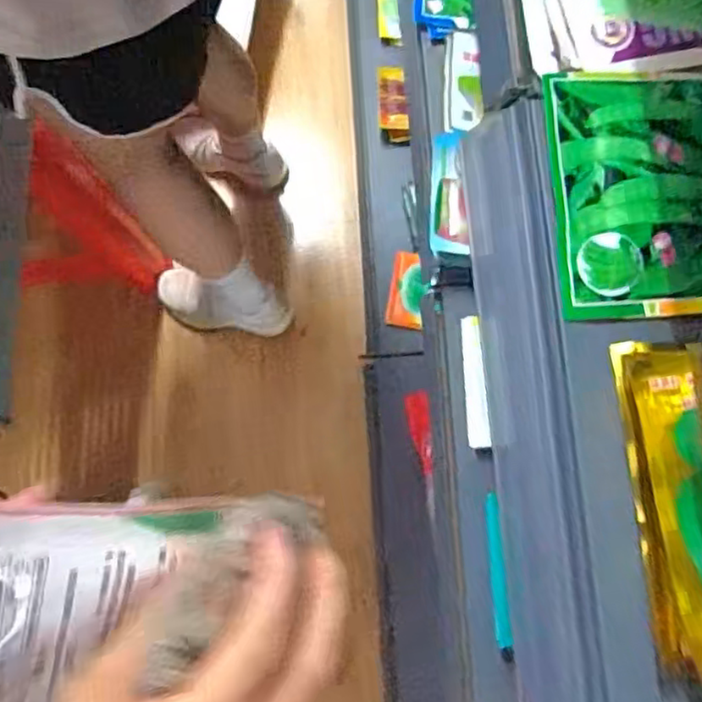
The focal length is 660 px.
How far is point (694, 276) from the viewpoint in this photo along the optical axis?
0.320 m

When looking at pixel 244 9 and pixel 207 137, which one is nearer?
pixel 244 9

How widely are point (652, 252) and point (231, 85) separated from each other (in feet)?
3.181

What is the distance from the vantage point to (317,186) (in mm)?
1877

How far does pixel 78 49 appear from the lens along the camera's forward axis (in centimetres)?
51.0

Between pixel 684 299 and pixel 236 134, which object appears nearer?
pixel 684 299

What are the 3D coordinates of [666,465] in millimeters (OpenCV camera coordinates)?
(137, 49, 288)

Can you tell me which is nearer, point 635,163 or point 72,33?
point 635,163

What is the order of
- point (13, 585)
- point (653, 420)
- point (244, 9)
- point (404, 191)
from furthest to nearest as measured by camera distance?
point (404, 191) → point (244, 9) → point (653, 420) → point (13, 585)

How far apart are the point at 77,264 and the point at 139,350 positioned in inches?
7.38

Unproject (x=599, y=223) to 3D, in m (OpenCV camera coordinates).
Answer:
(0.123, -0.064, 0.320)

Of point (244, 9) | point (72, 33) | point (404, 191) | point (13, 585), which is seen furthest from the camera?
point (404, 191)

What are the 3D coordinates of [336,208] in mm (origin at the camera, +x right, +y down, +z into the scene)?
(-41, -416, 1890)

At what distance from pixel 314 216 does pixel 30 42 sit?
1.423m

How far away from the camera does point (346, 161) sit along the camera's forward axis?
1811mm

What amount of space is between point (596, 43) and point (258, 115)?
932 mm

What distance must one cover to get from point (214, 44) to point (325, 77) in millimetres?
698

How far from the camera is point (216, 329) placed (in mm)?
1220

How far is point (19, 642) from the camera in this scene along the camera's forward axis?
249 millimetres

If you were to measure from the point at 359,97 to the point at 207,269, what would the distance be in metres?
0.485

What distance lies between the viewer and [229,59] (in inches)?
42.60

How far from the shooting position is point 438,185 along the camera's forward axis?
2.201 ft

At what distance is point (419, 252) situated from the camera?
3.583ft
